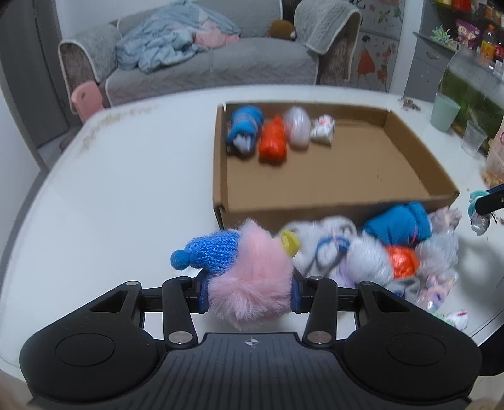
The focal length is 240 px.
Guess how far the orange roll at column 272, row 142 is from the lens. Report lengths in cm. 30.7 centimetres.
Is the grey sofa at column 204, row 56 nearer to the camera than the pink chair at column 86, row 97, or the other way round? The pink chair.
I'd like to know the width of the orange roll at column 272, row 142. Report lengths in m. 0.040 metres.
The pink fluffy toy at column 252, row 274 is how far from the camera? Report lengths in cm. 12.0 centimetres.
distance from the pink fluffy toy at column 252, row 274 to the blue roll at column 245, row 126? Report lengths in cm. 24.5 centimetres.
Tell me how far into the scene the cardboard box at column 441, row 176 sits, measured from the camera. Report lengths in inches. 10.2 inches.
